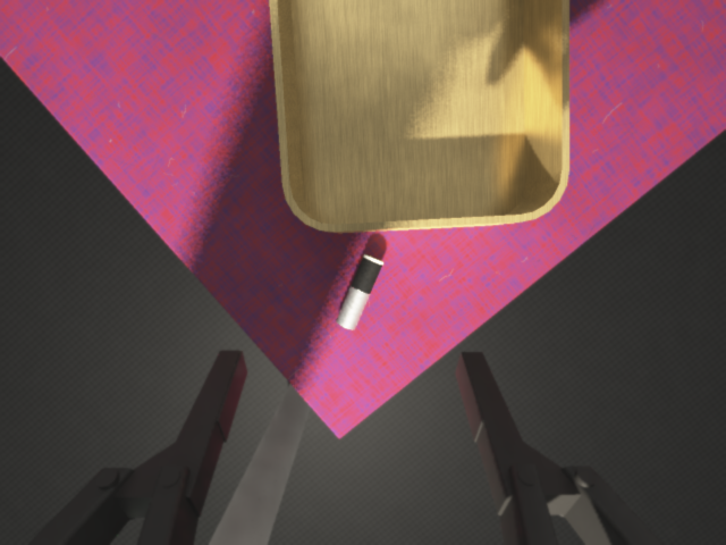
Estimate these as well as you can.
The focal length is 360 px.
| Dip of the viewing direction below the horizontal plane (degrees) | 85 |
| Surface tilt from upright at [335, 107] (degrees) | 90 |
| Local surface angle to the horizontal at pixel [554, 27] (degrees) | 90 |
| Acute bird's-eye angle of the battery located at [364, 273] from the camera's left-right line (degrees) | 67 |
